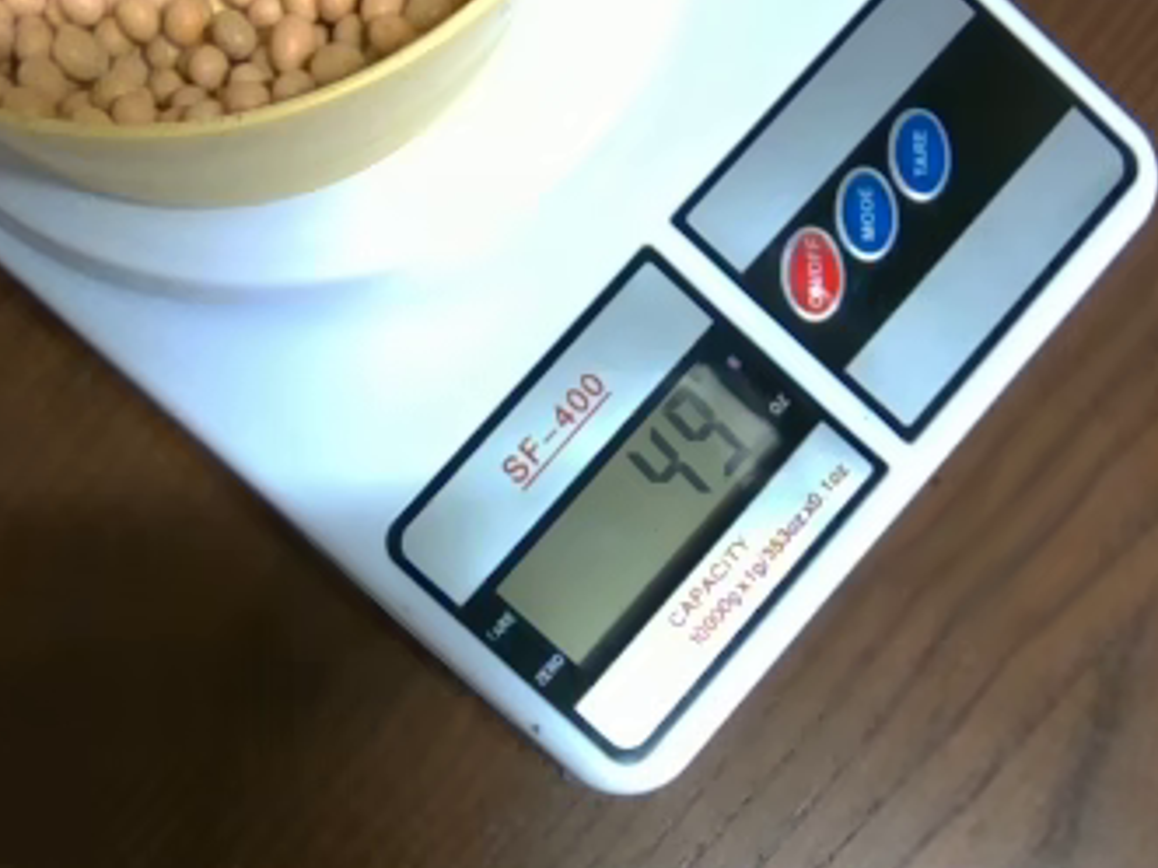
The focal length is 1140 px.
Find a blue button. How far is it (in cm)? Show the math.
Position in the image: (921, 159)
Edges: (920, 110), (920, 201)
Size in pixels = 201 − 110 = 91 px
Actual size ≈ 1.6 cm
Distance = focal length × actual size / size in pixels = 1140 × 1.6 / 91 = 20.0 cm
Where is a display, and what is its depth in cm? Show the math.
Position in the image: (701, 442)
Edges: (535, 624), (744, 403)
Size in pixels = √((744 − 535)² + (624 − 403)²) = 304 px
Actual size ≈ 5.0 cm
Distance = focal length × actual size / size in pixels = 1140 × 5.0 / 304 = 18.8 cm
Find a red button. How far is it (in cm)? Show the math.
Position in the image: (813, 253)
Edges: (815, 229), (815, 320)
Size in pixels = 320 − 229 = 91 px
Actual size ≈ 1.5 cm
Distance = focal length × actual size / size in pixels = 1140 × 1.5 / 91 = 18.8 cm
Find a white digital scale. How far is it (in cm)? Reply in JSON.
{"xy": [592, 358], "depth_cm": 18.3}
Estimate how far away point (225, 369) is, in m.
0.182
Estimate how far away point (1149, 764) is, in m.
0.189
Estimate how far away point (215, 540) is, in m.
0.192
